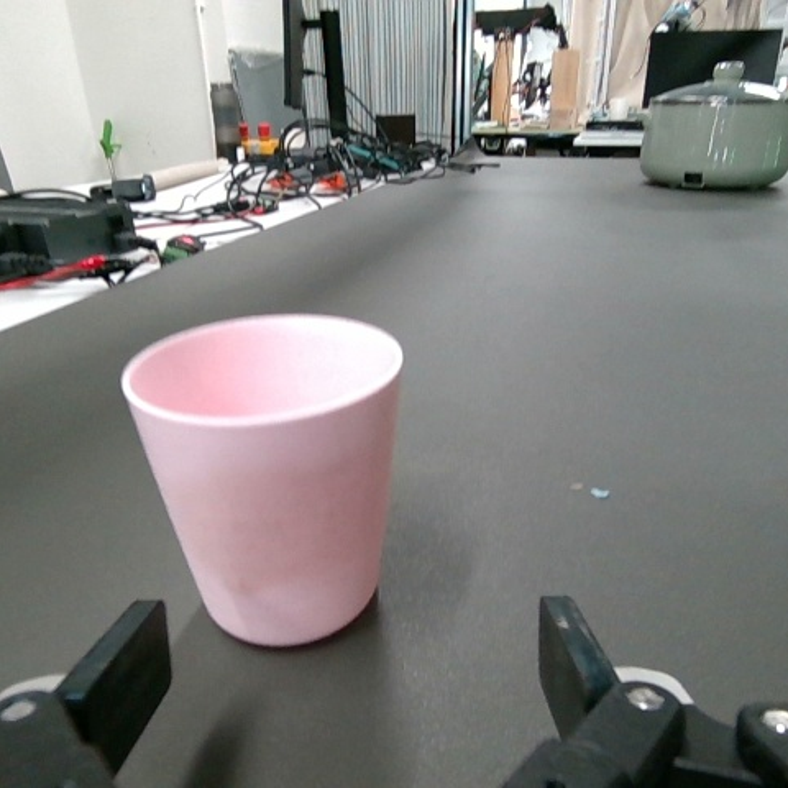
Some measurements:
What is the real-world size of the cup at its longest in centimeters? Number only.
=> 10
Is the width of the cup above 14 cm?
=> No.
